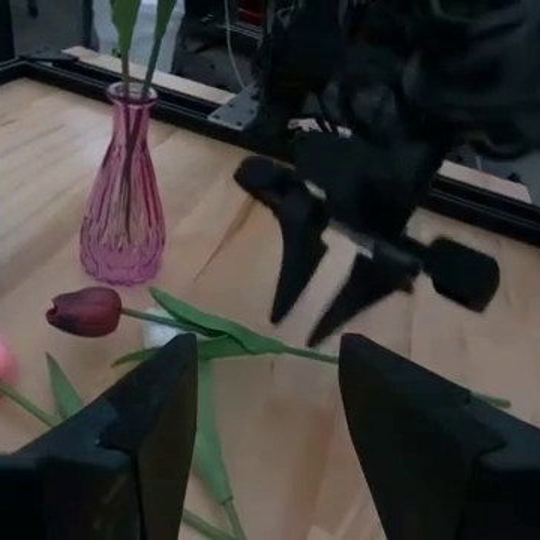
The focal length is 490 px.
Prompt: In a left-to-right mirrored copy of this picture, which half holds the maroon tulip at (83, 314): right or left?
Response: right

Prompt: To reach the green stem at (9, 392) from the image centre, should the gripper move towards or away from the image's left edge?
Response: towards

